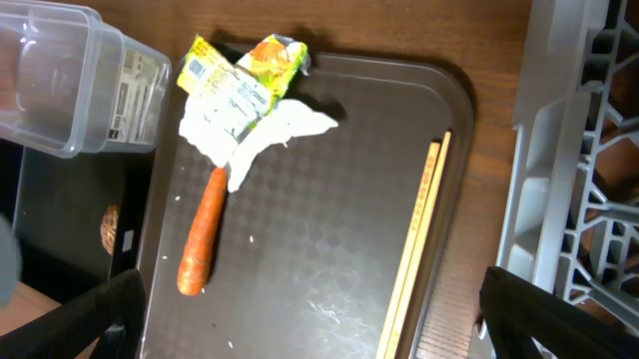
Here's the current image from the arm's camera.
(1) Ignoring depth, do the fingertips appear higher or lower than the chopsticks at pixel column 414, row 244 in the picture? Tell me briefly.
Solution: The fingertips are lower in the picture.
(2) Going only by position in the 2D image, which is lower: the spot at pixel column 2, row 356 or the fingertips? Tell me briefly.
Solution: The spot at pixel column 2, row 356 is lower in the 2D image.
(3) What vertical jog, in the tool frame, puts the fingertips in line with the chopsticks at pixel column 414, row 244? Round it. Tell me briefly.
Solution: It's 9cm down.
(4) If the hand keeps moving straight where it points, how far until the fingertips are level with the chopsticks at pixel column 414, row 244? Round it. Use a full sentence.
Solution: Measured along the approach axis, the fingertips are short of the chopsticks at pixel column 414, row 244 by 14cm.
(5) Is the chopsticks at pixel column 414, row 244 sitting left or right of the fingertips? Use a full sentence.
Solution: The chopsticks at pixel column 414, row 244 is positioned to the gripper's right.
